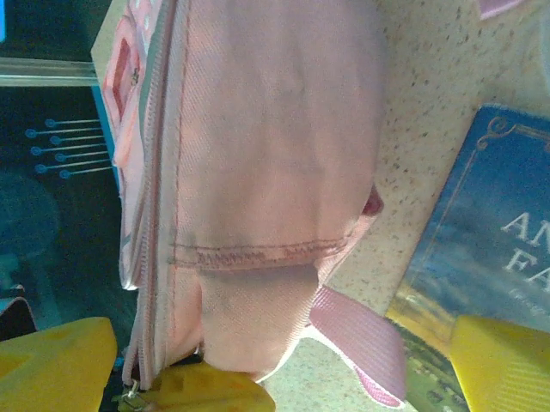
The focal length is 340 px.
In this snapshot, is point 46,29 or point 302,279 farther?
point 46,29

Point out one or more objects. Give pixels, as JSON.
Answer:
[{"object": "pink strap", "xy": [361, 344]}]

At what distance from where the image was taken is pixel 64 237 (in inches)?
27.64

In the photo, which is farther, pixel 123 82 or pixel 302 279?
pixel 123 82

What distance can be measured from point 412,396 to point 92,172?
0.75 meters

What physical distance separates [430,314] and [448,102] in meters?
0.13

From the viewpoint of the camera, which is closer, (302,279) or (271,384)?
(302,279)

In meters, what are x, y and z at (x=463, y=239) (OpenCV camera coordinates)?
(0.108, 0.018, 0.193)

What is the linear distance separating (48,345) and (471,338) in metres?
0.10

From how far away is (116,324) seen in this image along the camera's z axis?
2.461 feet

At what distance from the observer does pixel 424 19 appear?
195mm

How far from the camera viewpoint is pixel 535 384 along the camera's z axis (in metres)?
0.06

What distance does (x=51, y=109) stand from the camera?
703 millimetres

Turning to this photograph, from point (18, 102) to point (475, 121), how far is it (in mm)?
811

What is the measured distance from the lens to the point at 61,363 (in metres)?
0.07

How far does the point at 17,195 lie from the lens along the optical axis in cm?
65.8

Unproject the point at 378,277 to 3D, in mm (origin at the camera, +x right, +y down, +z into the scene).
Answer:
(80, 53, 261)

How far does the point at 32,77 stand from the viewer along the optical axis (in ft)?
2.19
